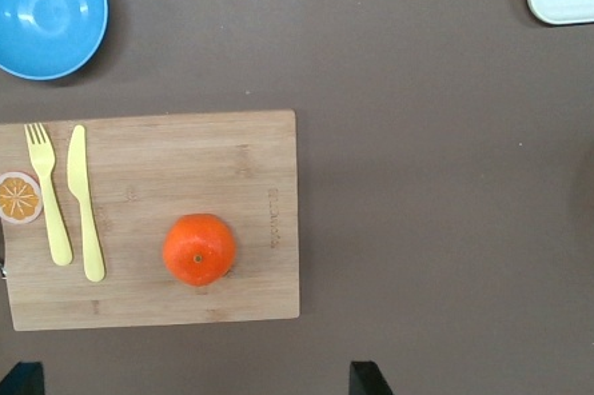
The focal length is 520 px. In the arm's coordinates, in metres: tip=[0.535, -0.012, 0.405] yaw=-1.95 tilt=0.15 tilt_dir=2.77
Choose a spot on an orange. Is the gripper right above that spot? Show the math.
Orange: pixel (198, 251)
Spot straight below the gripper: (220, 148)
Error right in the image ~ -0.024 m
Error up in the image ~ -0.092 m
Image right, in the arm's axes = (cos(yaw), sin(yaw)) = (cos(-1.95), sin(-1.95)) = (-0.370, -0.929)
Image up, in the arm's axes = (-sin(yaw), cos(yaw)) = (0.929, -0.370)
Move = error right * image right + error up * image up = -0.024 * (-0.370, -0.929) + (-0.092) * (0.929, -0.370) = (-0.077, 0.056) m
Target = tip + move = (0.535, -0.012) + (-0.077, 0.056) = (0.458, 0.044) m
Distance to move = sqrt((-0.077)**2 + 0.056**2) = 0.095 m
Lined up (within 0.02 m)? 0.095 >= 0.02, so no
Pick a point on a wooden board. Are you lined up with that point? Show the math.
Wooden board: pixel (160, 168)
Spot straight below the gripper: (220, 148)
Error right in the image ~ -0.065 m
Error up in the image ~ -0.021 m
Image right, in the arm's axes = (cos(yaw), sin(yaw)) = (cos(-1.95), sin(-1.95)) = (-0.370, -0.929)
Image up, in the arm's axes = (-sin(yaw), cos(yaw)) = (0.929, -0.370)
Move = error right * image right + error up * image up = -0.065 * (-0.370, -0.929) + (-0.021) * (0.929, -0.370) = (0.005, 0.068) m
Target = tip + move = (0.535, -0.012) + (0.005, 0.068) = (0.540, 0.056) m
Distance to move = sqrt(0.005**2 + 0.068**2) = 0.068 m
Lined up (within 0.02 m)? 0.068 >= 0.02, so no
